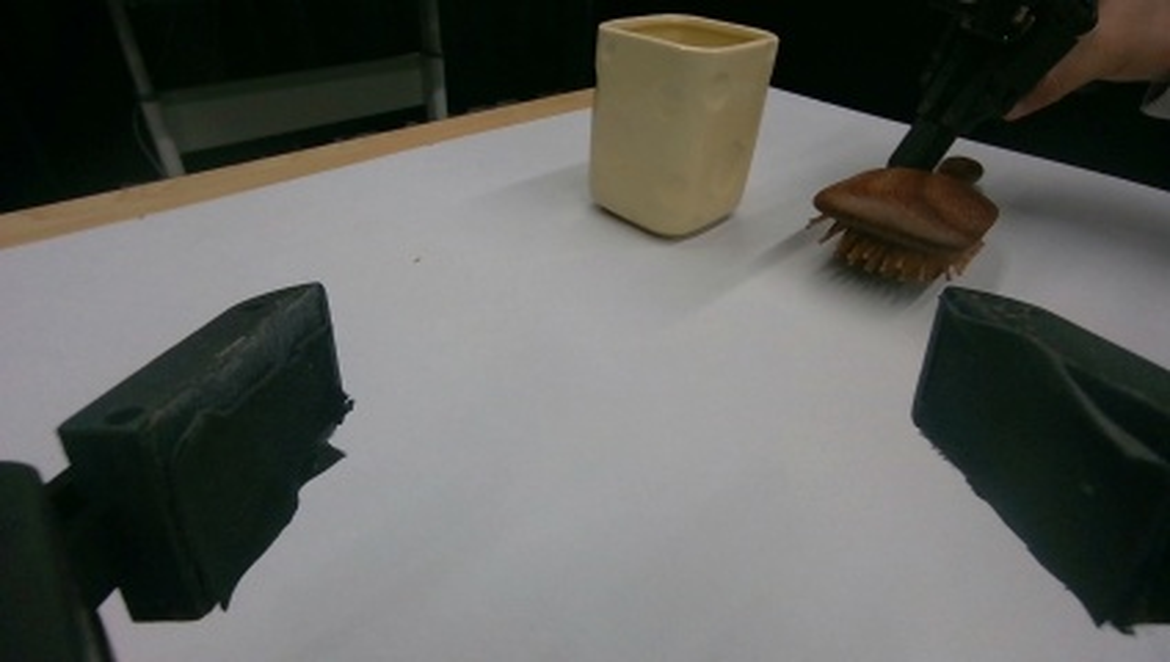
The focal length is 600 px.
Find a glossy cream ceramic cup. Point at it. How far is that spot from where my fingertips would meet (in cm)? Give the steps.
Where the fingertips would meet: pixel (638, 341), depth ≈ 11.2 cm
Glossy cream ceramic cup: pixel (685, 64), depth ≈ 30.1 cm
Ahead = object depth − fingertip depth = 30.1 − 11.2 = 18.9 cm
Right of the fingertips ≈ 4.1 cm
Down from the fingertips ≈ -13.6 cm
Distance = √(ahead² + right² + down²) = √(18.9² + 4.1² + (-13.6)²) = 23.6 cm
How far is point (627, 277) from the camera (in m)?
0.331
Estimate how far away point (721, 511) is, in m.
0.210
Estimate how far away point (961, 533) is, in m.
0.208
